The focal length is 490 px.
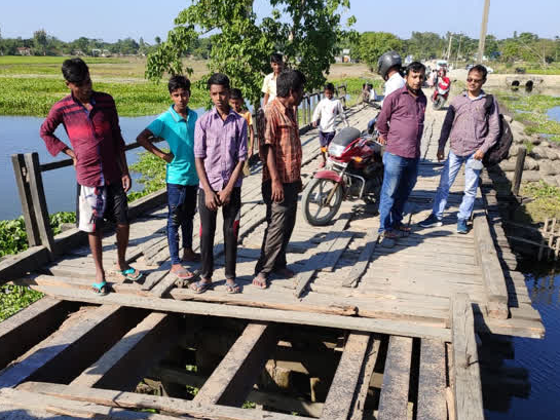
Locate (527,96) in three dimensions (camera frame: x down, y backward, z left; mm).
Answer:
(-10796, -48249, -23367)

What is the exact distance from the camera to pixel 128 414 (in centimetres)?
277

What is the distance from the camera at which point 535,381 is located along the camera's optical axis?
7198mm

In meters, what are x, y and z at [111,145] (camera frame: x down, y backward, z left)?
(-0.54, -4.02, 1.40)

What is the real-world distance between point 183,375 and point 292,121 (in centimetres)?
345

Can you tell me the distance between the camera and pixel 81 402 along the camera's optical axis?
9.55ft

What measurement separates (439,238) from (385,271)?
1338 mm

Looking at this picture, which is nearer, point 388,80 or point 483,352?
point 483,352

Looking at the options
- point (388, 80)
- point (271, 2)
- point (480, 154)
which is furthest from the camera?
point (271, 2)

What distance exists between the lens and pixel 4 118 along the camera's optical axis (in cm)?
2823

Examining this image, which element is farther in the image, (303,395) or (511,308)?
(303,395)

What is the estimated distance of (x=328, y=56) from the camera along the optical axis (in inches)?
402

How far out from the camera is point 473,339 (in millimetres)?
3480

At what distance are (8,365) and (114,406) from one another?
1.57m

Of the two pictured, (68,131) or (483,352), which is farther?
(483,352)

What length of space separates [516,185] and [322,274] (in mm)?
8852

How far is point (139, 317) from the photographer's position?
14.9 feet

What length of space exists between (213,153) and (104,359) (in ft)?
5.83

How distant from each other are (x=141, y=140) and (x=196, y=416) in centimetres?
251

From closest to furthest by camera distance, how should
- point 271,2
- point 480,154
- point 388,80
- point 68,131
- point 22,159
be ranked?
point 68,131 < point 22,159 < point 480,154 < point 388,80 < point 271,2

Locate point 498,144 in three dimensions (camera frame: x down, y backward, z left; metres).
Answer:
(-0.73, -5.62, -2.41)

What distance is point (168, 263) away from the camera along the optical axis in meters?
4.84

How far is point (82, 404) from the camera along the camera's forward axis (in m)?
2.85
